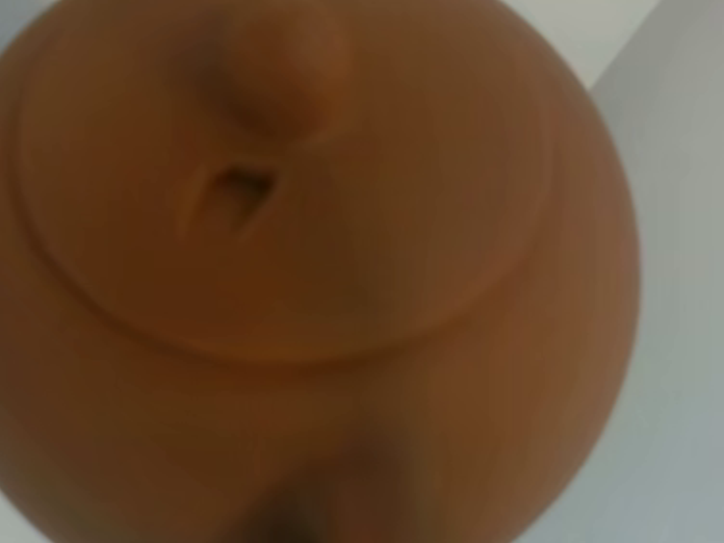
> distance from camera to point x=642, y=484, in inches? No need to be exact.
20 inches
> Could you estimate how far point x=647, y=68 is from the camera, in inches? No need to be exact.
23 inches
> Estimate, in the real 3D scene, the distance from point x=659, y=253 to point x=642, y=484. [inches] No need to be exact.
4 inches
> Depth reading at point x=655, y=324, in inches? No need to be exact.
21 inches
